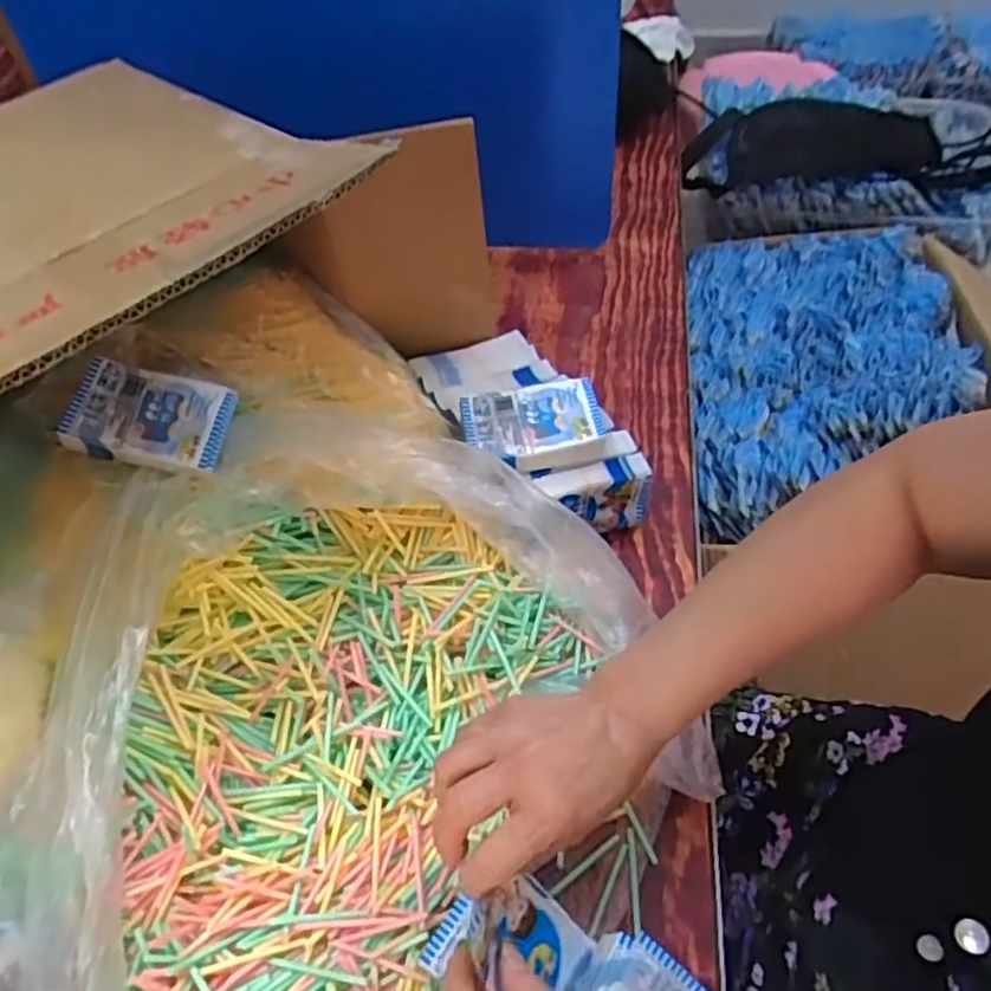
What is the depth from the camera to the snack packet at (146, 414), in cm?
55.5
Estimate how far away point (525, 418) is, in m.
0.578
